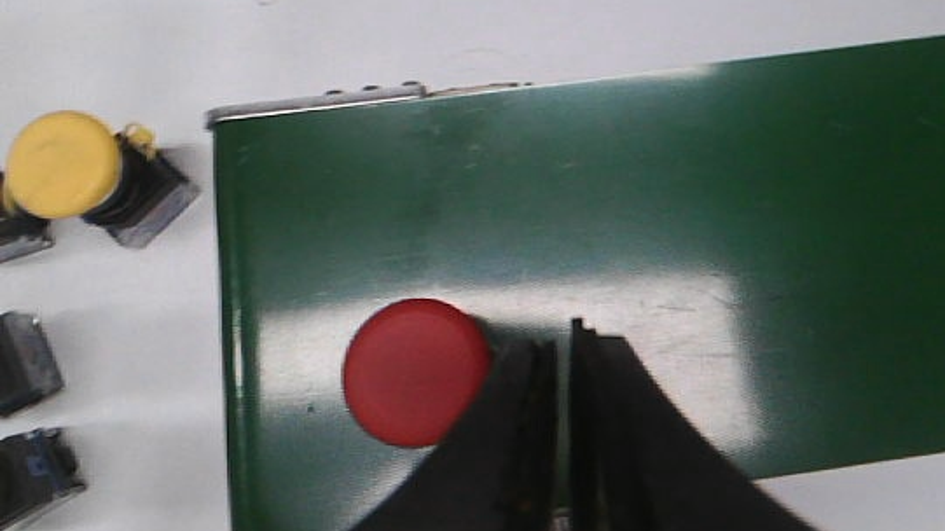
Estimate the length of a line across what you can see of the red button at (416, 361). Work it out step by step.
True size ≈ 4.4 cm
Edges: (371, 434), (452, 305)
Size in the image = √((452 − 371)² + (434 − 305)²) = 152 px
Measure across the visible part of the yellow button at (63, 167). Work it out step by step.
True size ≈ 3.7 cm
Edges: (63, 110), (63, 217)
Size in the image = 217 − 110 = 107 px
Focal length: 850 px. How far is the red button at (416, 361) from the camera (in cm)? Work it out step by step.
Depth = focal length × true size / size in the image = 850 × 4.4 / 152 = 24.6 cm
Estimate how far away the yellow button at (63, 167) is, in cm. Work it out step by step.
Depth = focal length × true size / size in the image = 850 × 3.7 / 107 = 29.4 cm
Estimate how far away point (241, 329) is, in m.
0.29
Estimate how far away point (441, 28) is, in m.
0.39
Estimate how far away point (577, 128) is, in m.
0.31
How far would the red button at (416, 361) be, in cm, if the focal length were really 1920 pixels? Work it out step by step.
Depth = focal length × true size / size in the image = 1920 × 4.4 / 152 = 55.6 cm
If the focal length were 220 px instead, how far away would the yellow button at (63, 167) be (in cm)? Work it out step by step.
Depth = focal length × true size / size in the image = 220 × 3.7 / 107 = 7.6 cm
